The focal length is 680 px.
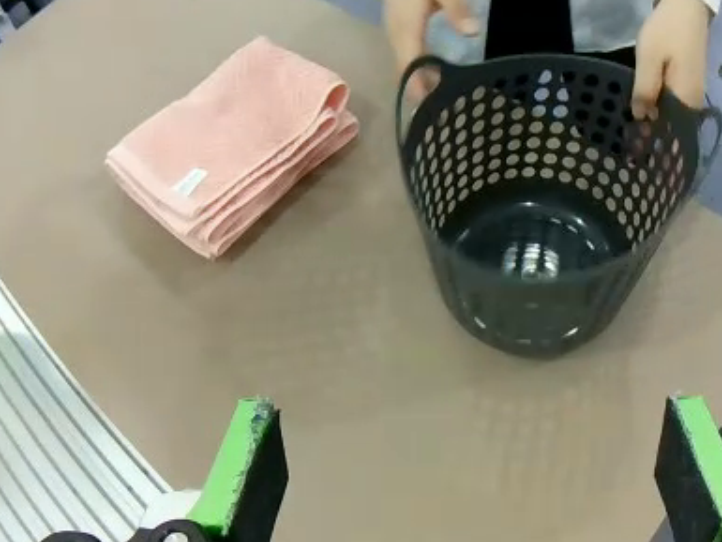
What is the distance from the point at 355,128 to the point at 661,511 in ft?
1.755

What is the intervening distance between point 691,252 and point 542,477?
0.298 m

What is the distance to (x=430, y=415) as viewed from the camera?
627 millimetres

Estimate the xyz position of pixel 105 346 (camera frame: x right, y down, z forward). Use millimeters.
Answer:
(-282, 84, 709)

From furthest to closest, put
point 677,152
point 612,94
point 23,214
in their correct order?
point 23,214 → point 612,94 → point 677,152

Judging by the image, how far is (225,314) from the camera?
0.709m

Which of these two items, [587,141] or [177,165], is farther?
[177,165]

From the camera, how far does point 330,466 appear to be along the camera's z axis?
2.017 feet

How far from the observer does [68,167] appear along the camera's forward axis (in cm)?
84.9

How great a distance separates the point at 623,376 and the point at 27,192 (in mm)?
770

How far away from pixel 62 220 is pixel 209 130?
23.0 cm

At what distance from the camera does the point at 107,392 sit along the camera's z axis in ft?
2.240

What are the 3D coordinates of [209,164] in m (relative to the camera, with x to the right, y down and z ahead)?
(-0.172, -0.118, 0.740)

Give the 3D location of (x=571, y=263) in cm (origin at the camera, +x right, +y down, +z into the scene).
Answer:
(21.8, -0.7, 68.1)

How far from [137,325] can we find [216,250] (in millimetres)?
121

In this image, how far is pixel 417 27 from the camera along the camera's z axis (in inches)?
24.10

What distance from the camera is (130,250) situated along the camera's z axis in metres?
0.768

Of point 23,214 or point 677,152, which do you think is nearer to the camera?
point 677,152

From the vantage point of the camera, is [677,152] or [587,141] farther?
[587,141]

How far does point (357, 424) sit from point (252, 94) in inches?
16.07

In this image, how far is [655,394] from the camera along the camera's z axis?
0.601m

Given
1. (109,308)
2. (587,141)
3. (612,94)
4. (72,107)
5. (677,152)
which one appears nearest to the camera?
(677,152)

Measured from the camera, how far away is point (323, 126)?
29.65 inches
